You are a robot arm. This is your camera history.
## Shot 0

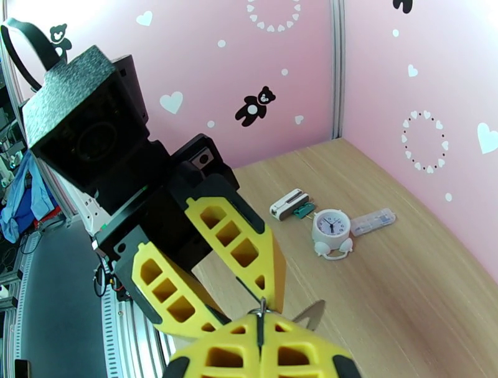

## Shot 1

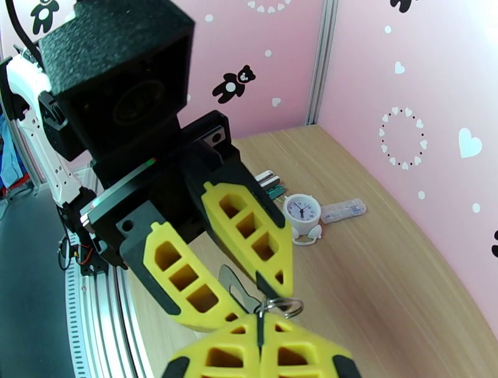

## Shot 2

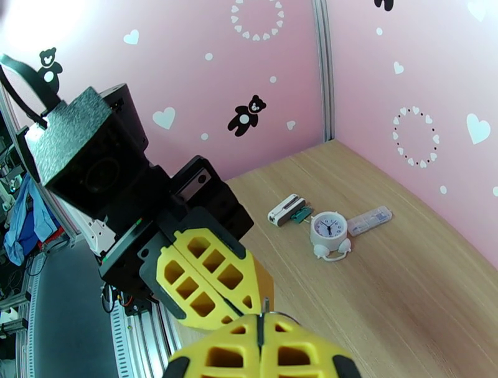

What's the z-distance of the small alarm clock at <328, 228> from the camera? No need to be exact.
58 cm
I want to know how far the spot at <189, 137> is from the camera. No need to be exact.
79 cm
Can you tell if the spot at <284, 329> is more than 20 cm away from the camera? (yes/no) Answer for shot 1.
No
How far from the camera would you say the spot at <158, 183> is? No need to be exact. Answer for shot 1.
12 cm
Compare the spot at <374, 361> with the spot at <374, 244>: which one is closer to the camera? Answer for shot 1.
The spot at <374, 361>
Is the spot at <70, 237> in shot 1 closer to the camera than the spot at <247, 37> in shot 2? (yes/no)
Yes
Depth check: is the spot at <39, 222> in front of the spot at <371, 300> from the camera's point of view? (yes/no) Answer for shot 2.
No
